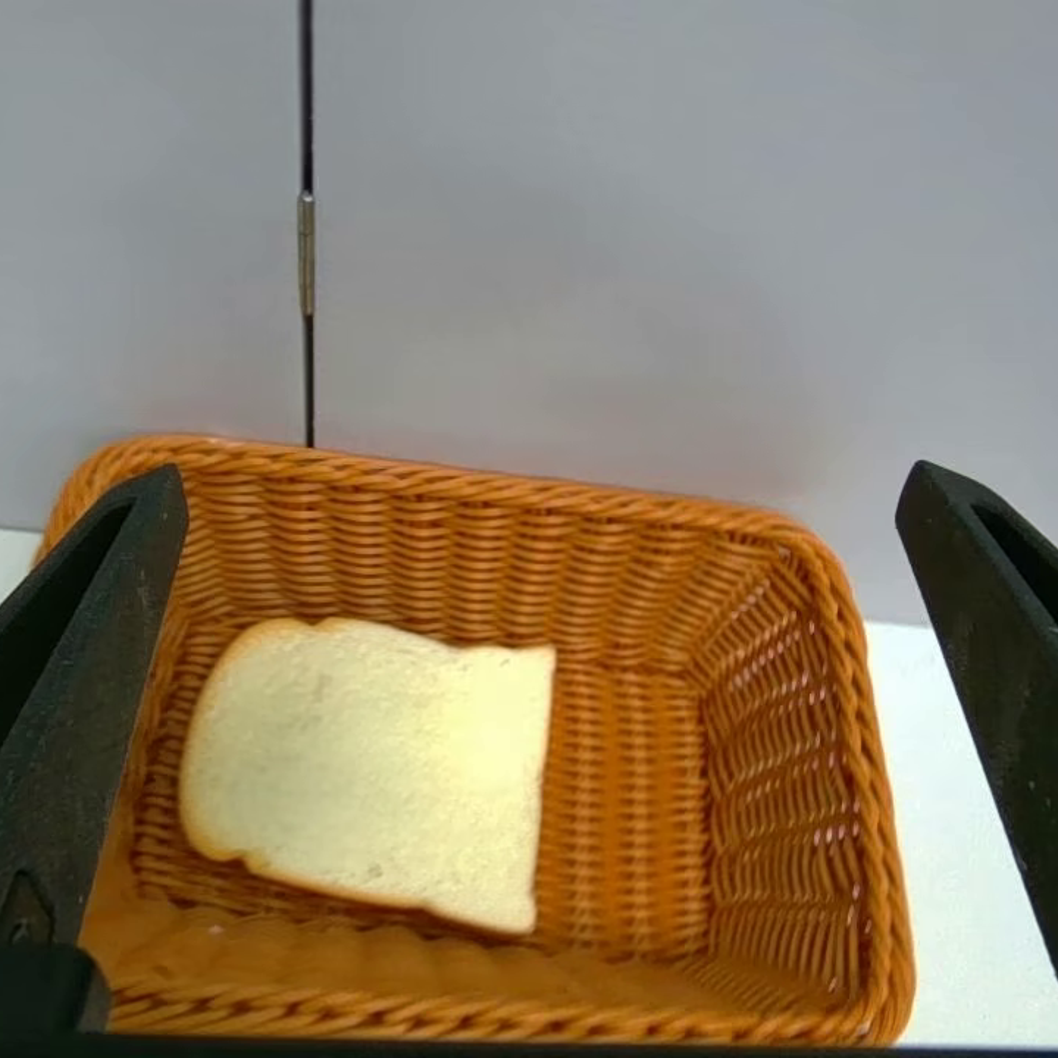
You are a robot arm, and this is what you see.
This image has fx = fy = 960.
the way the bread has to move sideways to be horizontally centred in the shot: right.
The side of the image the basket at pixel (x=720, y=901) must move toward to reach the bread is the left.
In image terms, the vertical direction the bread must move to reach the basket at pixel (x=720, y=901) is down.
